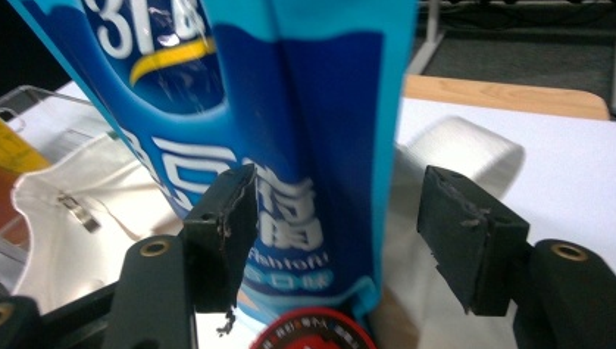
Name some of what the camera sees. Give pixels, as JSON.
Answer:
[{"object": "blue bag", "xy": [290, 109]}]

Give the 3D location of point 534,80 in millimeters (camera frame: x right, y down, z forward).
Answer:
(918, -382, 1291)

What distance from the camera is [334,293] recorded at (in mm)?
153

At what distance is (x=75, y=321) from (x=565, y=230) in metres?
0.29

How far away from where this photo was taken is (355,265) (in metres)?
0.15

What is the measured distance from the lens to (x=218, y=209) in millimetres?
74

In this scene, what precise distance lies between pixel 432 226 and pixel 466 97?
33.7cm

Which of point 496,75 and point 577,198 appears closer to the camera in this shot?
point 577,198

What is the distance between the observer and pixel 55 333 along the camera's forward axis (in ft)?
0.20

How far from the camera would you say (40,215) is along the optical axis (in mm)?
219

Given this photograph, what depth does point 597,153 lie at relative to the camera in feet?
0.89

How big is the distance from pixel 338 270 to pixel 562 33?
188.8 cm

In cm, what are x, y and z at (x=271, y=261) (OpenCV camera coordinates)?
(-1.7, 3.9, 14.4)

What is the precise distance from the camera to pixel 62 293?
0.22m

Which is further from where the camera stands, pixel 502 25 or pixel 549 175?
pixel 502 25

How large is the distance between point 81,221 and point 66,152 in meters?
0.26

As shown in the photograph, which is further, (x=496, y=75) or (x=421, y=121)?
(x=496, y=75)

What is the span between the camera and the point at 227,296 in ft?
0.24
